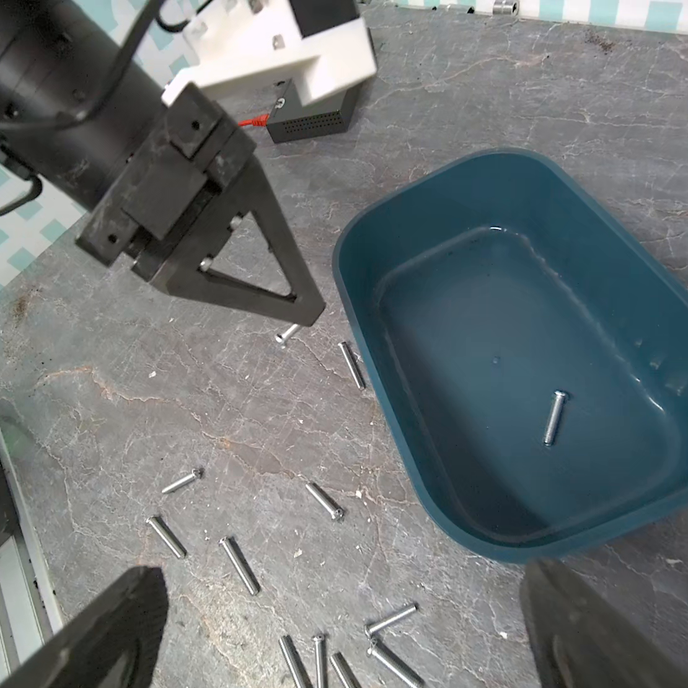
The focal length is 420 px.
Query: How big is the gap between the gripper tips and the dark teal plastic storage box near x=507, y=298?
Result: 274 mm
